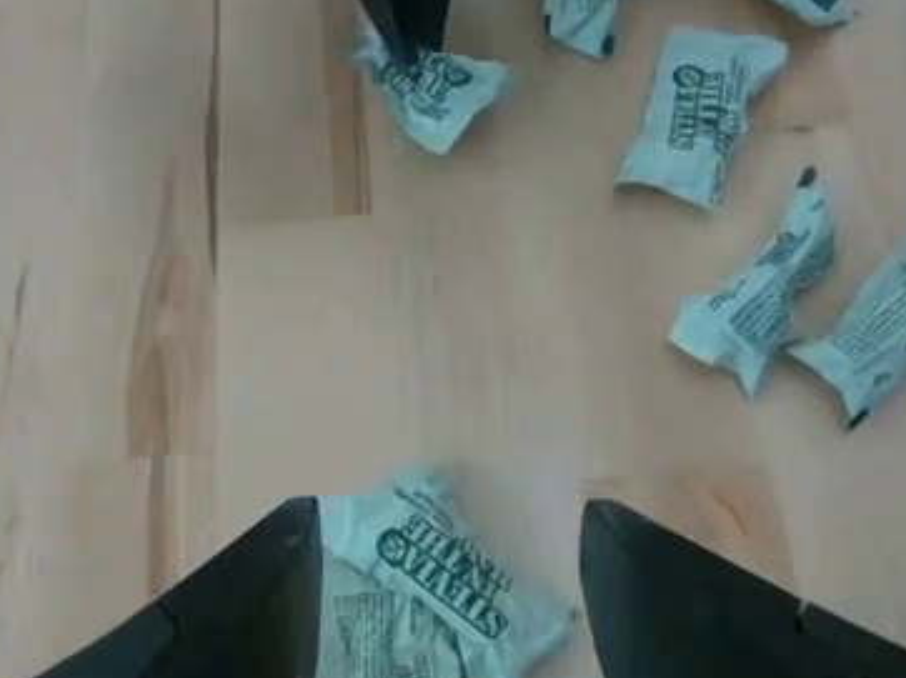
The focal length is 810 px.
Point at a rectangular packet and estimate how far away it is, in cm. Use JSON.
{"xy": [719, 68], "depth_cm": 22.0}
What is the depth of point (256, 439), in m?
0.202
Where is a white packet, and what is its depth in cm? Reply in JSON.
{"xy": [399, 534], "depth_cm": 18.1}
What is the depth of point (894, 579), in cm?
17.5
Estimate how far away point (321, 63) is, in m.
0.243
